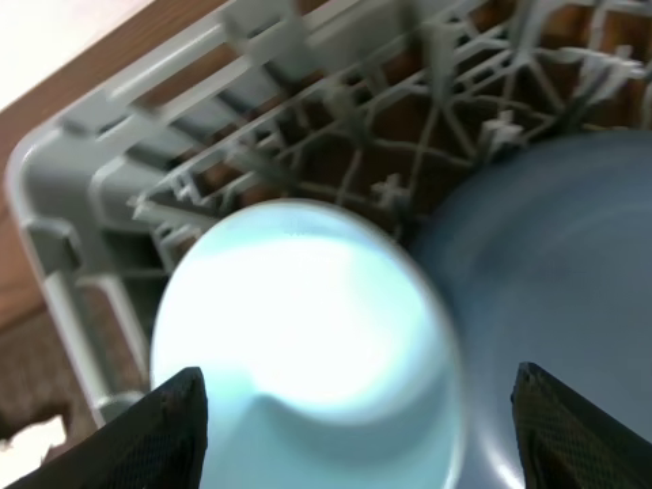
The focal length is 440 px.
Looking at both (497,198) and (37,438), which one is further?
(37,438)

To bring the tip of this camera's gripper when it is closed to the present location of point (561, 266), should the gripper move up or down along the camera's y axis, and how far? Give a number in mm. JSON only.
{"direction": "up", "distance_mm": 26}

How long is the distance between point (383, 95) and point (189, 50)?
0.113 metres

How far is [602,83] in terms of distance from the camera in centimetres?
19.9

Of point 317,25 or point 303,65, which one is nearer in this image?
point 317,25

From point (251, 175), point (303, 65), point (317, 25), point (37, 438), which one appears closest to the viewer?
point (317, 25)

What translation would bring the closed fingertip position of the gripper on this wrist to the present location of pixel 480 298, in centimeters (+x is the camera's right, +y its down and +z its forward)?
(5.2, -1.4, 7.1)

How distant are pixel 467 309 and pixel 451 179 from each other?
11.1cm

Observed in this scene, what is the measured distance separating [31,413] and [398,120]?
12.94 inches

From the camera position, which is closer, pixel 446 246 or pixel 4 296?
pixel 446 246

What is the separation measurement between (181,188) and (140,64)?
0.318 ft

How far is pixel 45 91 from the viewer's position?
354mm

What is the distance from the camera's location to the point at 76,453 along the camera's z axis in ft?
0.218

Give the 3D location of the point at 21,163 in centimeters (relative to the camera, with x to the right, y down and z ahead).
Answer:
(-14.9, -4.0, 22.8)

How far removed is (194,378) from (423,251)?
12.2 centimetres

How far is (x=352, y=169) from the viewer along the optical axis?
26.8 cm

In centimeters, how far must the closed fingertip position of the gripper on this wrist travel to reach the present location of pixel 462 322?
8.6

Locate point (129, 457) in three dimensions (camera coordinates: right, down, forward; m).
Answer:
(-0.030, 0.033, 0.071)

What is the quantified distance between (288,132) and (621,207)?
0.638ft

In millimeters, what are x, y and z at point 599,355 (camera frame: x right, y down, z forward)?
(100, 41, 153)

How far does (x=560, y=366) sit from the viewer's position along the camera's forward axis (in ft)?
0.512

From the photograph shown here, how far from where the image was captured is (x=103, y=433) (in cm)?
7.2

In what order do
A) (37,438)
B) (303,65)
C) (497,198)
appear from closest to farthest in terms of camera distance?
(497,198), (303,65), (37,438)

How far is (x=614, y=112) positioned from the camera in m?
0.234

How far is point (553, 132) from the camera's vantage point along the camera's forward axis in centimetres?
24.1

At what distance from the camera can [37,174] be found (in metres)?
0.233

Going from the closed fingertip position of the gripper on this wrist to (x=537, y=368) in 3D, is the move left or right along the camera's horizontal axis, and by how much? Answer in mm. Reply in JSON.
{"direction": "right", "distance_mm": 38}
